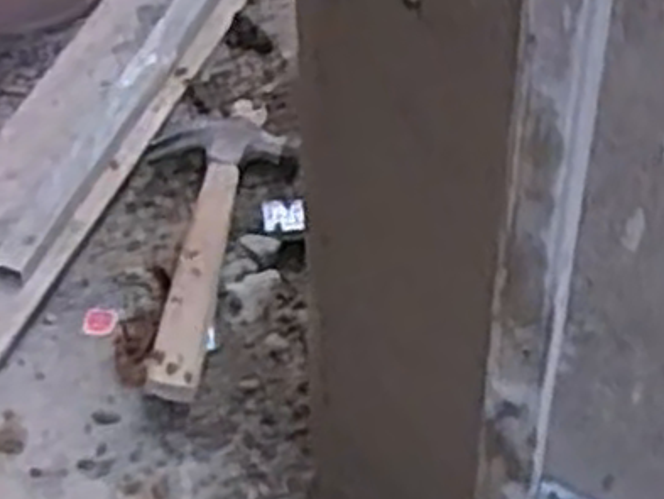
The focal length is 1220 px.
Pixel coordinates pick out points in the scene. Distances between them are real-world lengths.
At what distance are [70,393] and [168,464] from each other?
10.2cm

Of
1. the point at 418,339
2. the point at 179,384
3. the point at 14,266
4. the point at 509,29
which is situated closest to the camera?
the point at 509,29

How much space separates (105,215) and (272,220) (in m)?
0.142

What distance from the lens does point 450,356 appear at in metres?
0.623

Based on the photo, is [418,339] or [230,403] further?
[230,403]

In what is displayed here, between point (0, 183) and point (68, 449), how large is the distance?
10.36 inches

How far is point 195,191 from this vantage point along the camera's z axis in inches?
38.73

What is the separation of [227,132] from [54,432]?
281 mm

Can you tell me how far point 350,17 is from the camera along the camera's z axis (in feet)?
1.692

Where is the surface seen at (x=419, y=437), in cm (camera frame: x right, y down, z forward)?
(4.6, 9.9, 66.1)

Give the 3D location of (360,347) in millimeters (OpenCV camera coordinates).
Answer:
(14, 51, 641)

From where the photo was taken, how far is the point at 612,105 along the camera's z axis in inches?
19.22

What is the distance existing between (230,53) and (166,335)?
0.977 ft

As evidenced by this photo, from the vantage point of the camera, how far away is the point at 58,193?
38.59 inches

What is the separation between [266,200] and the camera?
0.969 meters

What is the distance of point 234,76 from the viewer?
1.044 meters

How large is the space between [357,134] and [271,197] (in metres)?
0.409

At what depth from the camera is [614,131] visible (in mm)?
495

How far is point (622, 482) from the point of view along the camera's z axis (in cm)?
62.3

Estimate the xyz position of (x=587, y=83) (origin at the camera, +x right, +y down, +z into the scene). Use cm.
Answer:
(9.8, -6.4, 47.5)

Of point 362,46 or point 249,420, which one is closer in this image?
point 362,46

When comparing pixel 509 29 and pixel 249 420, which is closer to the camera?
pixel 509 29

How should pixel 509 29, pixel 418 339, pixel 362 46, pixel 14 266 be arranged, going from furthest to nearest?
pixel 14 266, pixel 418 339, pixel 362 46, pixel 509 29
